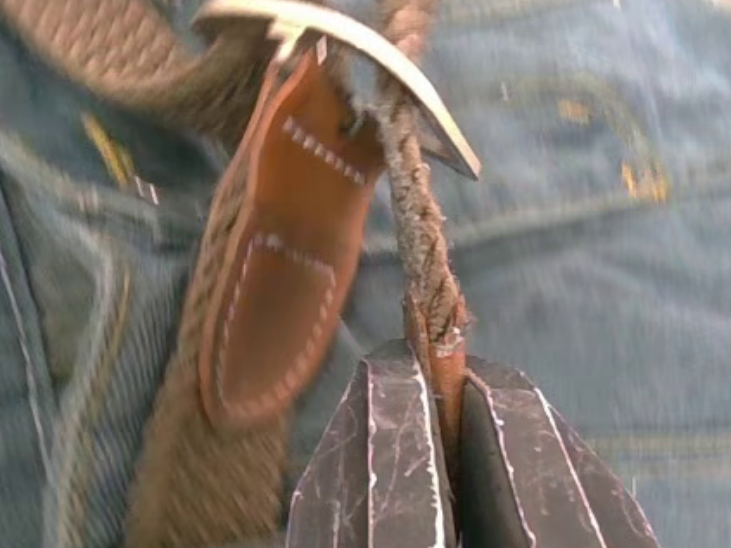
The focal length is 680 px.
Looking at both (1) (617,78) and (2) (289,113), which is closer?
(2) (289,113)

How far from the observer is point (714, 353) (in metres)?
0.20

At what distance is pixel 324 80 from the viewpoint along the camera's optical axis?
115 mm

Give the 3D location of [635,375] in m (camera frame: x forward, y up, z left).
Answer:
(0.186, -0.028, -0.075)

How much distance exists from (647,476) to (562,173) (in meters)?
0.09

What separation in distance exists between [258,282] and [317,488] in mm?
67

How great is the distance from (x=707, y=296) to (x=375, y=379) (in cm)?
16.2

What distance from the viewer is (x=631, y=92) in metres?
0.22

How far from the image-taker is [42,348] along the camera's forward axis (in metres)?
0.15

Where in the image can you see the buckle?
[337, 54]

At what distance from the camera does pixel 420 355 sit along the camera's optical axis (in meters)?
0.09

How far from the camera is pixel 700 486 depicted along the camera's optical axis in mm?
181

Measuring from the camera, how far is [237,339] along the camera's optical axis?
5.25 inches

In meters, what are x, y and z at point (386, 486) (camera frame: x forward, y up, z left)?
(0.065, -0.020, -0.002)

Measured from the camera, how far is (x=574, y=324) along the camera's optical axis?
0.612 feet

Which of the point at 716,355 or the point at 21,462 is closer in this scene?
the point at 21,462

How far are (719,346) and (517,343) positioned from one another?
2.63 inches
